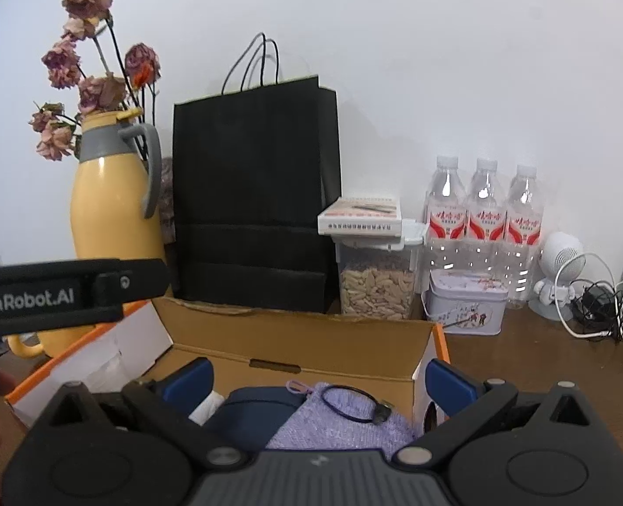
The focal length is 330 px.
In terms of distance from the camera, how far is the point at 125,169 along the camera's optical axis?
0.372m

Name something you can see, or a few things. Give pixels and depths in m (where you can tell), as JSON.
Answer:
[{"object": "open brown cardboard box", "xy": [301, 340], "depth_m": 0.317}, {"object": "lilac knitted pouch", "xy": [341, 427], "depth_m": 0.180}, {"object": "water bottles", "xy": [485, 221]}]

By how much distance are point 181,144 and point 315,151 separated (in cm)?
22.3

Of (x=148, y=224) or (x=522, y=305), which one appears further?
(x=522, y=305)

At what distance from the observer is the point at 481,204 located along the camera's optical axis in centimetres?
42.0

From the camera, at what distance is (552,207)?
42.0 centimetres

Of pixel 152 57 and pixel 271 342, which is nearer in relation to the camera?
pixel 271 342

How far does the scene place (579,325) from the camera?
1.203ft

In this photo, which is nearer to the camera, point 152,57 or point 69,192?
point 152,57

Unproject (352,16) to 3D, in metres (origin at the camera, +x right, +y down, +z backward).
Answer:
(0.062, -0.391, -0.427)

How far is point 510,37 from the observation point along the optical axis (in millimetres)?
362

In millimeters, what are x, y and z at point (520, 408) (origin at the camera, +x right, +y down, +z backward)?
(60, 43, -71)

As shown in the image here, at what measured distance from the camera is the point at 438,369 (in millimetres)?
113

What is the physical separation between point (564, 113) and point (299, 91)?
41.9cm

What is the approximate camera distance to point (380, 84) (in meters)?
0.453

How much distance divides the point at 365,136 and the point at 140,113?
332mm

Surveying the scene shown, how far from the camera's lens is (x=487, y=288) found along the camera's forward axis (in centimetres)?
36.6

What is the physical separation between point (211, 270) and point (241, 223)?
95mm
